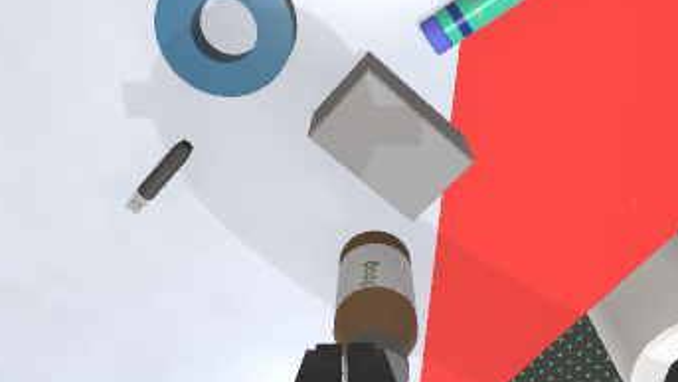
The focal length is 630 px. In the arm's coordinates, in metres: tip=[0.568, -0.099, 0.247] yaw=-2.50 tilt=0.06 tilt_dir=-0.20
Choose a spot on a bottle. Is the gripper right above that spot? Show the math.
Bottle: at (376, 299)
Spot straight below the gripper: (358, 110)
Error right in the picture: about 0.009 m
Error up in the picture: about -0.085 m
Picture right, in the arm's axes = (cos(yaw), sin(yaw)) = (cos(-2.50), sin(-2.50)) = (-0.801, -0.598)
Picture up, in the arm's axes = (-sin(yaw), cos(yaw)) = (0.598, -0.801)
Move = error right * picture right + error up * picture up = 0.009 * (-0.801, -0.598) + (-0.085) * (0.598, -0.801) = (-0.058, 0.063) m
Target = tip + move = (0.568, -0.099) + (-0.058, 0.063) = (0.510, -0.036) m
Distance to move = sqrt((-0.058)^2 + 0.063^2) = 0.086 m
Lined up (within 0.02 m)? 0.086 >= 0.02, so no
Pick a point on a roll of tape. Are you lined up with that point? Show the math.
Roll of tape: at (190, 36)
Spot straight below the gripper: (358, 110)
Error right in the picture: about -0.082 m
Error up in the picture: about 0.031 m
Picture right, in the arm's axes = (cos(yaw), sin(yaw)) = (cos(-2.50), sin(-2.50)) = (-0.801, -0.598)
Picture up, in the arm's axes = (-sin(yaw), cos(yaw)) = (0.598, -0.801)
Move = error right * picture right + error up * picture up = -0.082 * (-0.801, -0.598) + 0.031 * (0.598, -0.801) = (0.084, 0.024) m
Target = tip + move = (0.568, -0.099) + (0.084, 0.024) = (0.652, -0.075) m
Distance to move = sqrt(0.084^2 + 0.024^2) = 0.087 m
Lined up (within 0.02 m)? 0.087 >= 0.02, so no
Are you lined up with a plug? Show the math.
Plug: at (161, 175)
Spot straight below the gripper: (358, 110)
Error right in the picture: about -0.108 m
Error up in the picture: about -0.046 m
Picture right, in the arm's axes = (cos(yaw), sin(yaw)) = (cos(-2.50), sin(-2.50)) = (-0.801, -0.598)
Picture up, in the arm's axes = (-sin(yaw), cos(yaw)) = (0.598, -0.801)
Move = error right * picture right + error up * picture up = -0.108 * (-0.801, -0.598) + (-0.046) * (0.598, -0.801) = (0.059, 0.101) m
Target = tip + move = (0.568, -0.099) + (0.059, 0.101) = (0.627, 0.002) m
Distance to move = sqrt(0.059^2 + 0.101^2) = 0.117 m
Lined up (within 0.02 m)? 0.117 >= 0.02, so no
